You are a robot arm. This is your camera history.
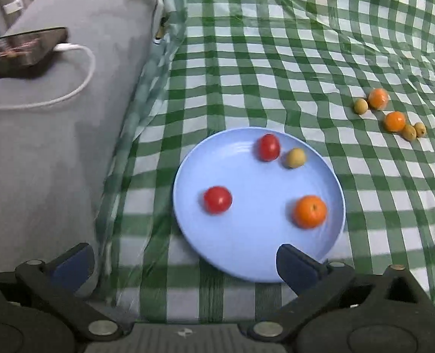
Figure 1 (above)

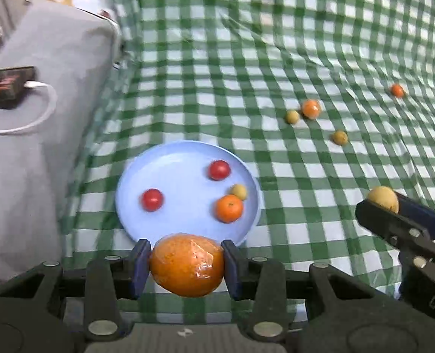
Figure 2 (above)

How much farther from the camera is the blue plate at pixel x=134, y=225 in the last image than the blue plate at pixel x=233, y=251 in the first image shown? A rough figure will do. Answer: 71 millimeters
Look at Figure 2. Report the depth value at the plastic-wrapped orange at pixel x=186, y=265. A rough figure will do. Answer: around 119 millimeters
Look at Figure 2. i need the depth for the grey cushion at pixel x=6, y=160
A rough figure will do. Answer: around 248 millimeters
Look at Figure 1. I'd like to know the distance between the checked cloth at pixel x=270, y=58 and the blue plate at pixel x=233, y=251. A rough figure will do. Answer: around 381 millimeters
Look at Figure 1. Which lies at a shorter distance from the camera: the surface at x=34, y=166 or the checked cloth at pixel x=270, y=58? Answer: the surface at x=34, y=166
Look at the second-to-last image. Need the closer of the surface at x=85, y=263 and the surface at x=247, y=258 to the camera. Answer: the surface at x=85, y=263
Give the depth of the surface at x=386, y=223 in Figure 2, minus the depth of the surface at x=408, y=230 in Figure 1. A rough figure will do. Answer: -163 millimeters
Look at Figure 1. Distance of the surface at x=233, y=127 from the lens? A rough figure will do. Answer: around 372 millimeters
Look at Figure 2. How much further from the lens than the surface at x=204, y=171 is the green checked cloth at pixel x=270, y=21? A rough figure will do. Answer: around 206 millimeters
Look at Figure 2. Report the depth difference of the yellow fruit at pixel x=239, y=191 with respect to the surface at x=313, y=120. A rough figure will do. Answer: around -147 millimeters
